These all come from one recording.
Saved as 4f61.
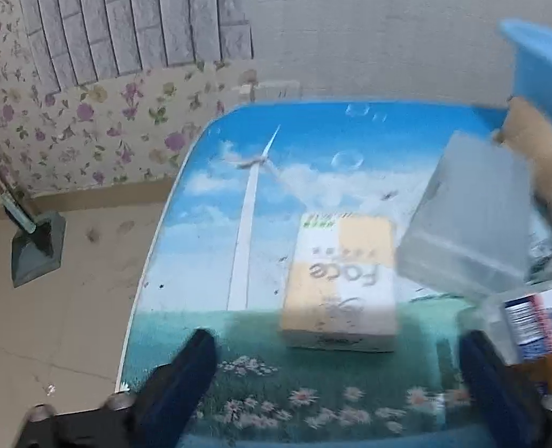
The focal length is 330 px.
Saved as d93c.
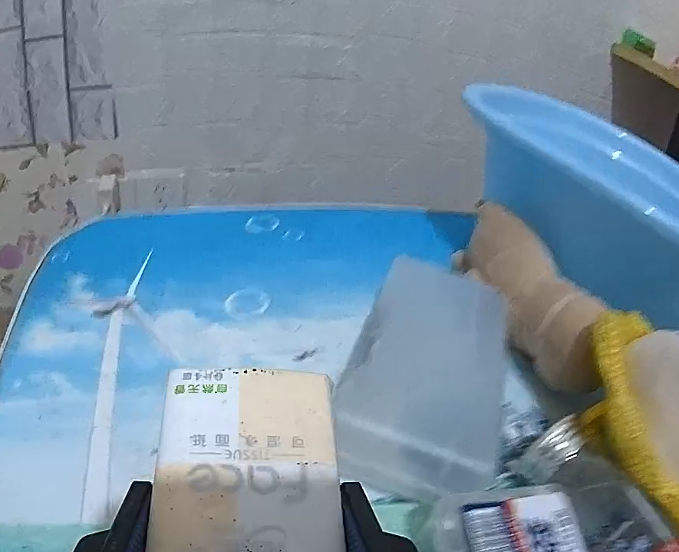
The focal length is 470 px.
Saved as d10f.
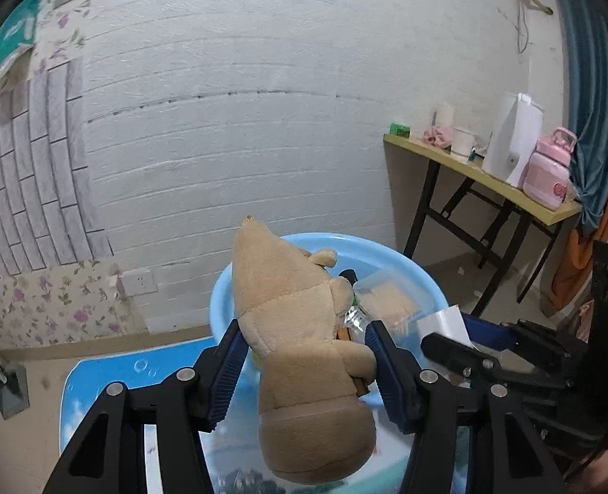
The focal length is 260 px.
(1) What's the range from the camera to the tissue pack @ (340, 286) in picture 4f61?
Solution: 12.7 centimetres.
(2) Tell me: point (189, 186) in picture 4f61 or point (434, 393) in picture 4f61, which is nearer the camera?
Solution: Point (434, 393) in picture 4f61.
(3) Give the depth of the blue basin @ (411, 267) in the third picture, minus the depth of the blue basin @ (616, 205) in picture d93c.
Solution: 11.5 centimetres.
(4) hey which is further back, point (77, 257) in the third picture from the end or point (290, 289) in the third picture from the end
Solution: Point (77, 257) in the third picture from the end.
